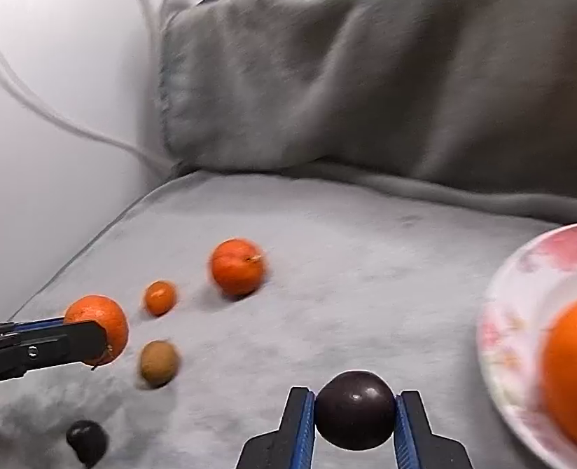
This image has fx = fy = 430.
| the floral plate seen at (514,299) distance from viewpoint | 7.9 inches |
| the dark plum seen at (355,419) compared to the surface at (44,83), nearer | the dark plum seen at (355,419) |
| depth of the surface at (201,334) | 11.6 inches |
